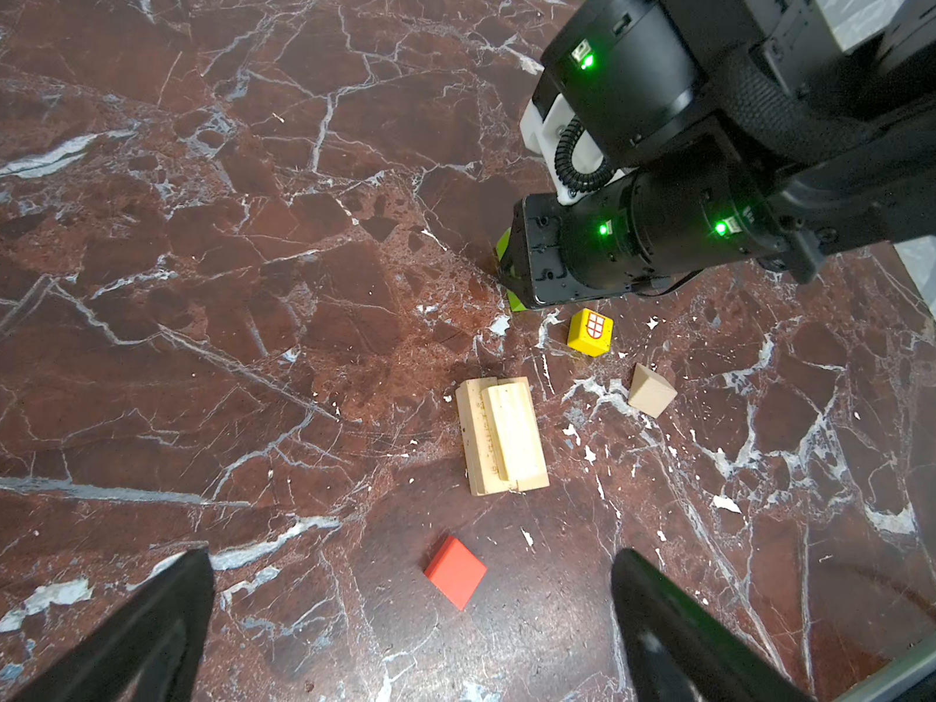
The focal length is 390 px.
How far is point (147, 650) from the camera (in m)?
0.07
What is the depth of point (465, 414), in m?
0.29
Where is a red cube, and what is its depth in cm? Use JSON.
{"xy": [456, 571], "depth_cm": 26.5}
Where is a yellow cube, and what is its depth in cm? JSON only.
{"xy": [592, 327], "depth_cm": 33.7}
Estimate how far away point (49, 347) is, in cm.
26.2
